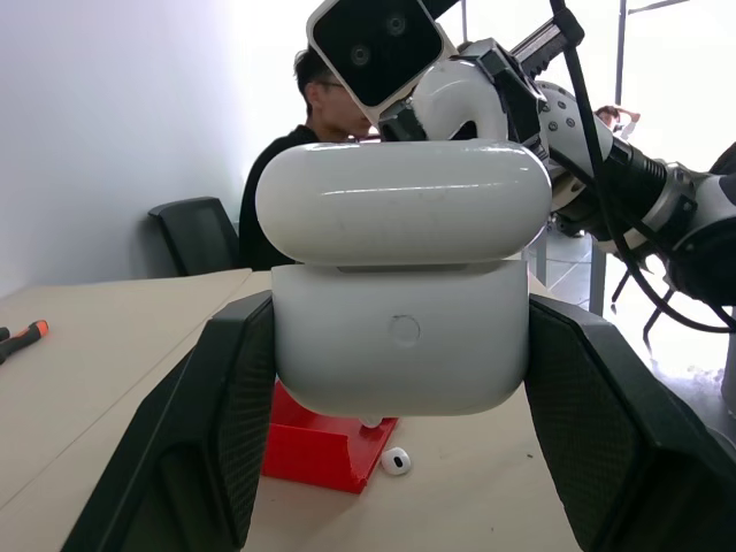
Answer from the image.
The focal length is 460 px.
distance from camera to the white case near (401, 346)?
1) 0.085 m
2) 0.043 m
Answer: 1
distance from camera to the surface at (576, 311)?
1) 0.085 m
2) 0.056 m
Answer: 1
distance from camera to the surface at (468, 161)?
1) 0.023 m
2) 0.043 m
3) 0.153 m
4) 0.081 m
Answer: 4
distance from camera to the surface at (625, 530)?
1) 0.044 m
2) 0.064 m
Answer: 2
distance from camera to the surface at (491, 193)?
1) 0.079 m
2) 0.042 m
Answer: 1
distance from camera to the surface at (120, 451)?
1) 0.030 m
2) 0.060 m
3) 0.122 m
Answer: 2
